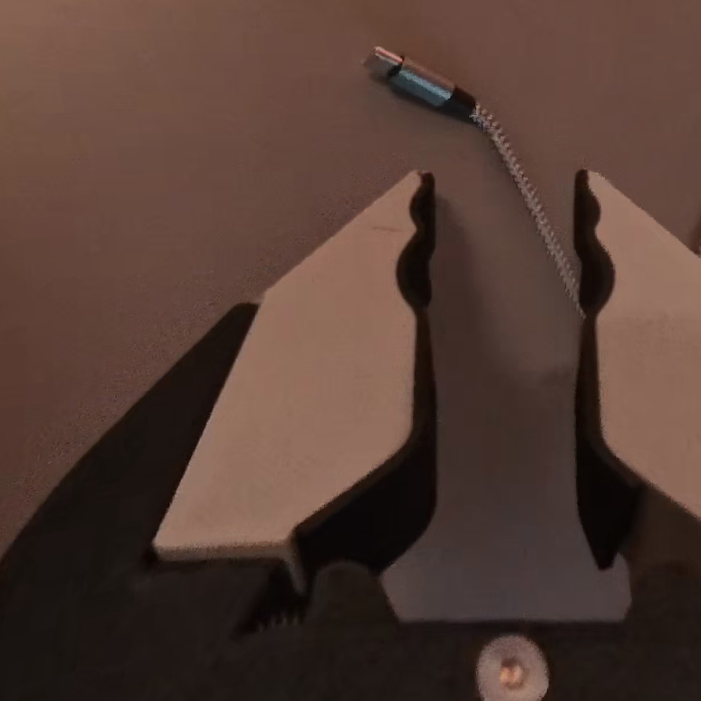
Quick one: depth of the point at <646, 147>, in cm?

16.7

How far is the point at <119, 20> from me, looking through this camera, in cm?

14.6

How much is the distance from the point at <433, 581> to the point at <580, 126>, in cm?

13.9

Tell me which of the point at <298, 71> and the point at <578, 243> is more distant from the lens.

point at <298, 71>

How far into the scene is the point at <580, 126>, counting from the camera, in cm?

16.3

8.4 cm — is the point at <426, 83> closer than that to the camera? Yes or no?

No.

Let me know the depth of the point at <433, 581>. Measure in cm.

19.9

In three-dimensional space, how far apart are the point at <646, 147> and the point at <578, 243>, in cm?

7.5

